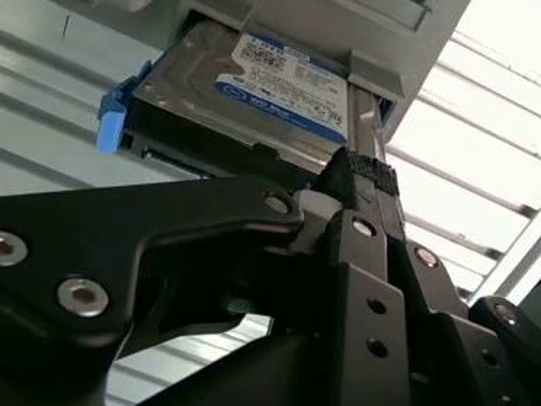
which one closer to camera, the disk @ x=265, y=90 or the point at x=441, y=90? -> the disk @ x=265, y=90
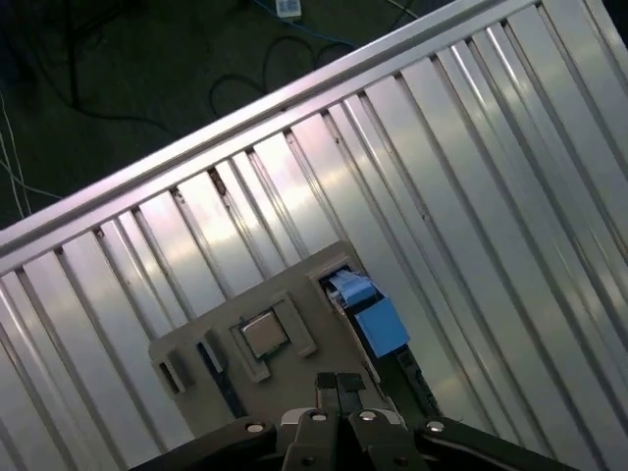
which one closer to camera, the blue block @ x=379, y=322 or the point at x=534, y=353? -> the blue block @ x=379, y=322
